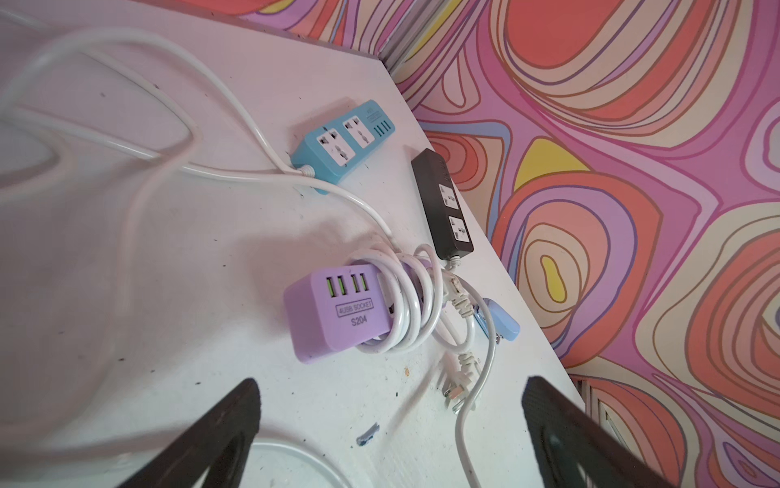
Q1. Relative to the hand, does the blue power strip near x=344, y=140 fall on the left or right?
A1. left

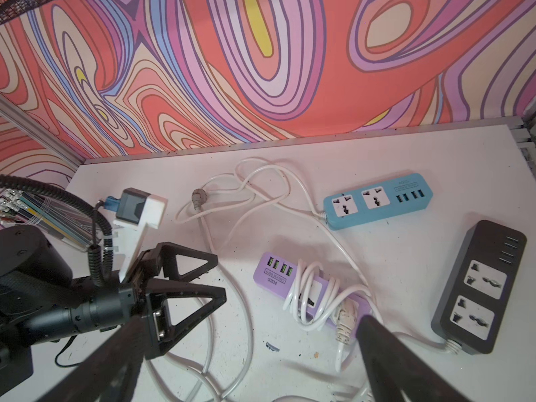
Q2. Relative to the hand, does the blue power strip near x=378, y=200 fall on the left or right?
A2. right

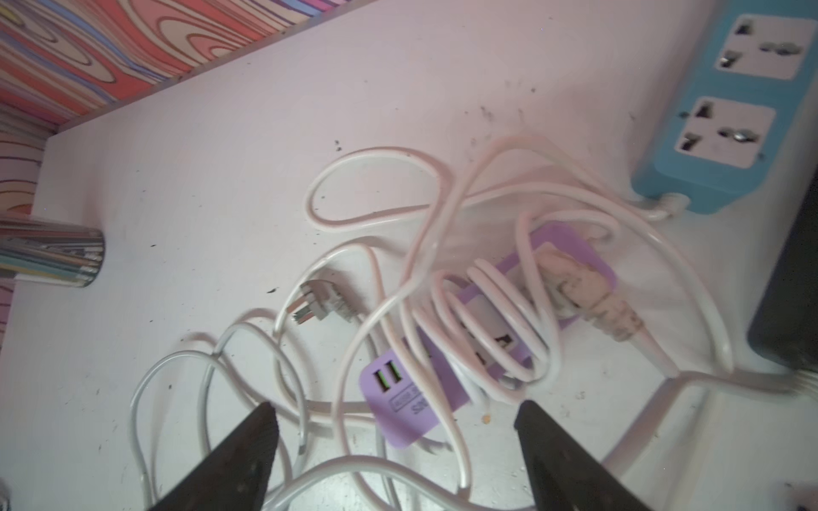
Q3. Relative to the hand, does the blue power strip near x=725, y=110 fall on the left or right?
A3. right

